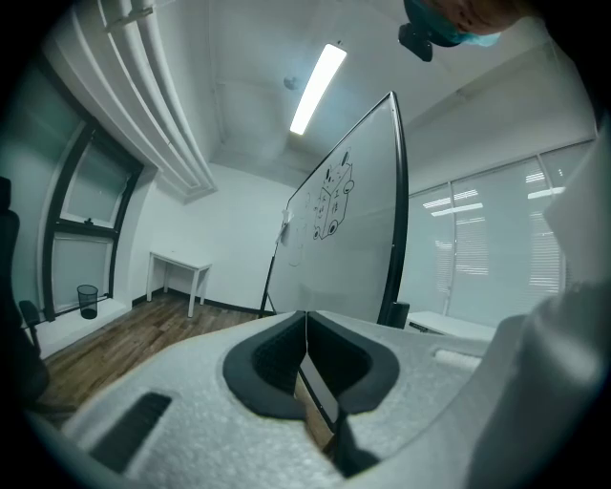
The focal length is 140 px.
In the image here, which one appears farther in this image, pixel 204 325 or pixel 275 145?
pixel 275 145

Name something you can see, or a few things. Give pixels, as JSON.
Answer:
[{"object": "whiteboard", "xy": [348, 234]}]

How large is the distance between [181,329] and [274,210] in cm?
229.6

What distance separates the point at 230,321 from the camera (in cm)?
188.1

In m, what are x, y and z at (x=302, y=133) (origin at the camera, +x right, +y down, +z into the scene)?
(-0.047, -1.512, 1.720)

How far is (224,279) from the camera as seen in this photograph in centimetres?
226.0

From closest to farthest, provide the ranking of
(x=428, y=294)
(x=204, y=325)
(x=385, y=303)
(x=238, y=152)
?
(x=385, y=303) → (x=428, y=294) → (x=204, y=325) → (x=238, y=152)

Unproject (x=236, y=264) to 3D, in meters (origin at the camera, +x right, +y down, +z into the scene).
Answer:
(-1.195, 0.378, 2.334)

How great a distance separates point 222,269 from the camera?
2257 mm

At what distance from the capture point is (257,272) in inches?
96.19

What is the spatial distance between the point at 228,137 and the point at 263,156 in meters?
0.899

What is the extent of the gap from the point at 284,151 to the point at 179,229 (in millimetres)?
2581

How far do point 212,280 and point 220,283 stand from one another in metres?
0.142

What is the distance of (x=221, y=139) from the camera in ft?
7.645

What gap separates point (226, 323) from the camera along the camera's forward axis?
1797 millimetres

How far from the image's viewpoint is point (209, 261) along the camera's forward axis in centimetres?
219.0

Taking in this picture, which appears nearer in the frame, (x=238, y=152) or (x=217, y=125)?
(x=217, y=125)

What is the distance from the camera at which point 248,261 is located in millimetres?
2406
